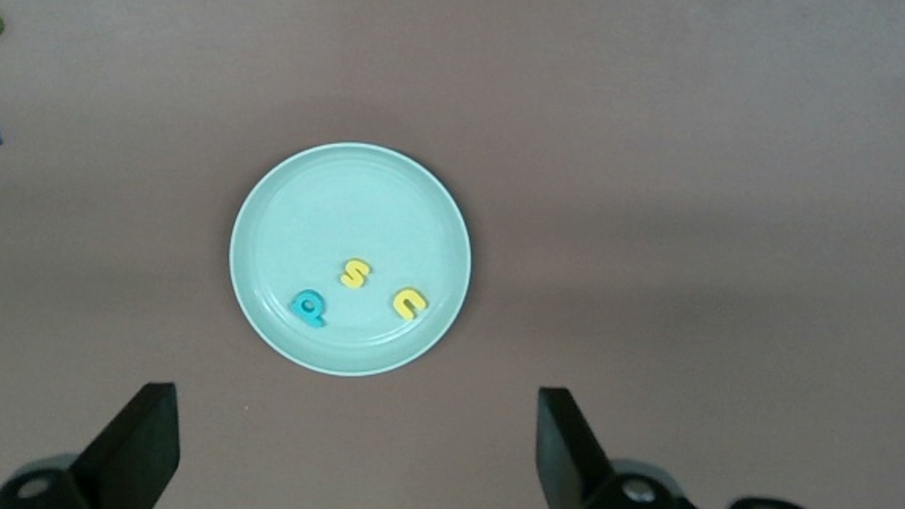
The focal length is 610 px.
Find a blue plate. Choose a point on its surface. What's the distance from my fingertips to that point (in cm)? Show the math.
Where the fingertips would meet: pixel (363, 400), depth ≈ 16.4 cm
Blue plate: pixel (341, 203), depth ≈ 51.7 cm
Forward = object depth - fingertip depth = 51.7 - 16.4 = 35.3 cm
Right of the fingertips ≈ -4.1 cm
Down from the fingertips ≈ -3.9 cm
Total distance = √(forward² + right² + down²) = √(35.3² + (-4.1)² + (-3.9)²) = 35.8 cm
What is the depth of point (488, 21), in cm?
49.6
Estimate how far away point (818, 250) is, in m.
0.52
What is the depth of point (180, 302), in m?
0.54
